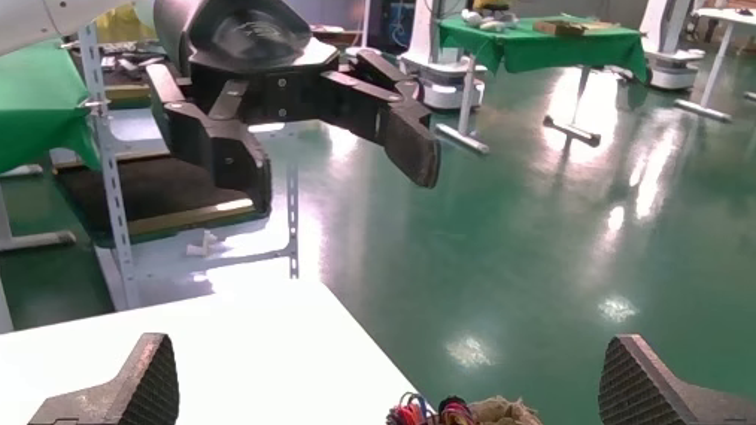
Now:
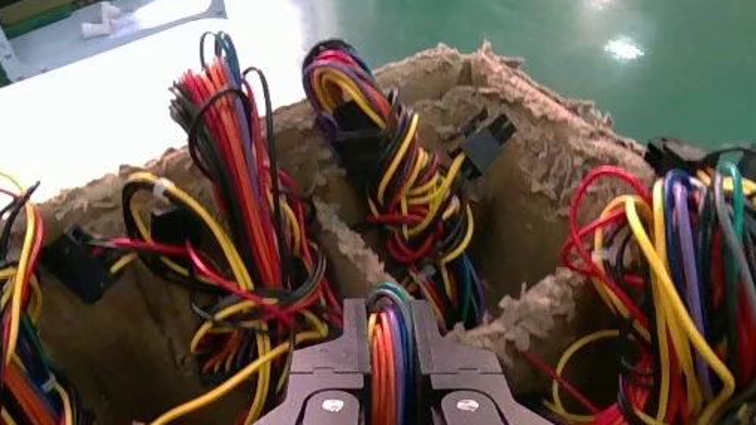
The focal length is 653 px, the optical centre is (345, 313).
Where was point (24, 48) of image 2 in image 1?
[137, 255]
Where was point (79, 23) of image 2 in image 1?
[184, 243]
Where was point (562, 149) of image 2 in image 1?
out of view
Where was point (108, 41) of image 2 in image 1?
[204, 260]
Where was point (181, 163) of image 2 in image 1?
out of view
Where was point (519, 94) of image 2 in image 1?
out of view
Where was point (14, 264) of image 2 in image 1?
out of view
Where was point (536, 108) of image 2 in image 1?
out of view
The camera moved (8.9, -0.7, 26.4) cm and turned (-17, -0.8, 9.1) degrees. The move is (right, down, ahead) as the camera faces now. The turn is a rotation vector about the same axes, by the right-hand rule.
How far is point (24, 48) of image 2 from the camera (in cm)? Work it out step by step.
In image 1: (137, 255)
Lens distortion: small
Without the rotation = (137, 255) rotated by (17, 0.8, -9.1) degrees = (111, 86)
Disparity in x = 111 − 24 = 87 px
Pixels from centre = 111 − 345 = -234 px
Depth = (focal length × move right − pixels from centre × move ahead) ÷ disparity = (653 × 8.9 − (-234) × 26.4) ÷ 87 = (5811.7 − (-6177.6)) ÷ 87 = 11989.3 ÷ 87 = 137.8 cm
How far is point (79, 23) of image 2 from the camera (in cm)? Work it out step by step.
In image 1: (184, 243)
Lens distortion: small
Without the rotation = (184, 243) rotated by (17, 0.8, -9.1) degrees = (156, 65)
Disparity in x = 156 − 79 = 77 px
Pixels from centre = 156 − 345 = -189 px
Depth = (focal length × move right − pixels from centre × move ahead) ÷ disparity = (653 × 8.9 − (-189) × 26.4) ÷ 77 = (5811.7 − (-4989.6)) ÷ 77 = 10801.3 ÷ 77 = 140.3 cm
